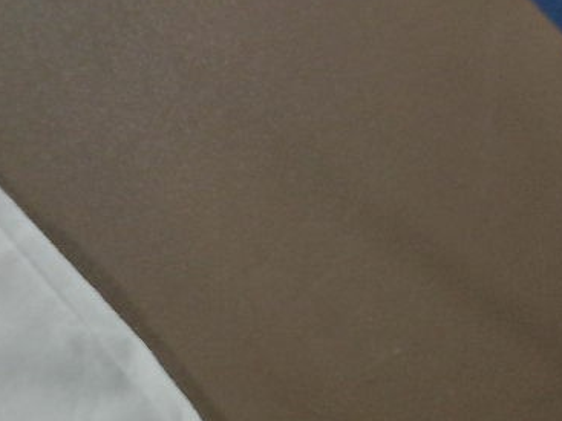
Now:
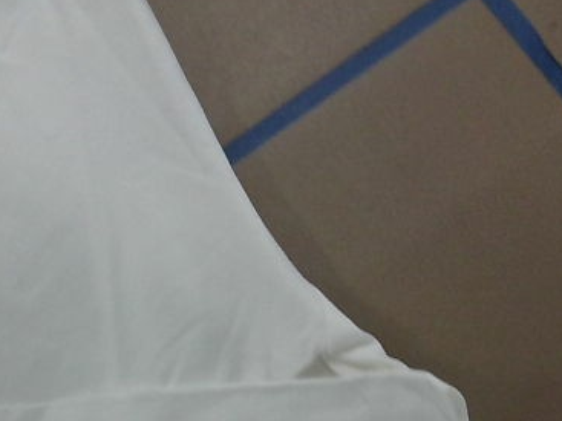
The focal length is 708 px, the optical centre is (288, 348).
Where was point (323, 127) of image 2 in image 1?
out of view
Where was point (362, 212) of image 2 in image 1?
out of view
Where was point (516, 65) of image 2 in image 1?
out of view
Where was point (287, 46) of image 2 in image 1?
out of view
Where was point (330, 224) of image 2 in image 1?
out of view
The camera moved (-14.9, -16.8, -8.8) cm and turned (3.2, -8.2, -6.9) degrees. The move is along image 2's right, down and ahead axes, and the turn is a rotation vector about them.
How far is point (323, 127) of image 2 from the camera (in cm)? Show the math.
Same point in image 1: out of view, so can't triangulate
Depth by eye ≈ 32.8 cm
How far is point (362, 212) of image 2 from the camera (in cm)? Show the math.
Same point in image 1: out of view, so can't triangulate
Depth by eye ≈ 31.9 cm
